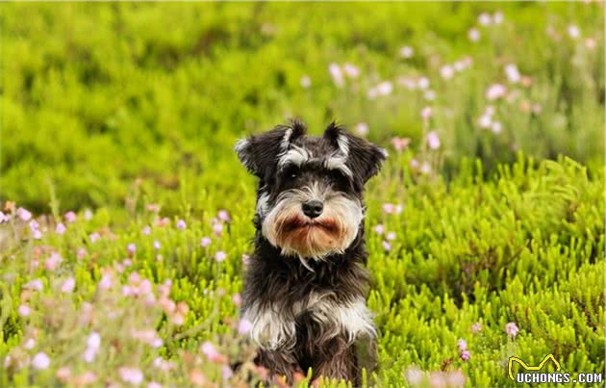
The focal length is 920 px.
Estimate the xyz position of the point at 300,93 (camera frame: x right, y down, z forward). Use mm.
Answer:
(-29, -1212, 11180)

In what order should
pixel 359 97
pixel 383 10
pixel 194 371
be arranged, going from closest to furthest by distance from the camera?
pixel 194 371
pixel 359 97
pixel 383 10

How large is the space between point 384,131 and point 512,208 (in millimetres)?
2636

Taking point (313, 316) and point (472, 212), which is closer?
point (313, 316)

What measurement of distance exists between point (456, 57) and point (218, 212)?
485 cm

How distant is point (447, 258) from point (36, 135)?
561cm

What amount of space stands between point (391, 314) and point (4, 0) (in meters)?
9.32

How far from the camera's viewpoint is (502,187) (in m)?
8.01

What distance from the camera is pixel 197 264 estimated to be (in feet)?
23.5

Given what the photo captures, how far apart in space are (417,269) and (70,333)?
3462 millimetres

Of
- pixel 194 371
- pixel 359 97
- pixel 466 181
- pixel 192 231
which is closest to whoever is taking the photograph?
pixel 194 371

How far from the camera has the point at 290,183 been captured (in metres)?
5.33

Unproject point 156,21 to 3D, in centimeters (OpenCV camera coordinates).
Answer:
(-197, -232, 1242)

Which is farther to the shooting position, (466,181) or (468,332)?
(466,181)

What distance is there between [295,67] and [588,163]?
436 centimetres

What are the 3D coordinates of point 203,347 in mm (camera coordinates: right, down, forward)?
(-444, 682, 4113)

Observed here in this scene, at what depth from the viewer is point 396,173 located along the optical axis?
7910mm

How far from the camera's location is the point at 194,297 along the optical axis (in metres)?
6.41

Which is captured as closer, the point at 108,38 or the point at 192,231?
the point at 192,231

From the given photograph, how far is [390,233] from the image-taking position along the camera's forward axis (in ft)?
23.2

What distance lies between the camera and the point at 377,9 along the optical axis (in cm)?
1300

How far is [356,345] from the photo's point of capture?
548 centimetres

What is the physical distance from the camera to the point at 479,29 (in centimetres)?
1237
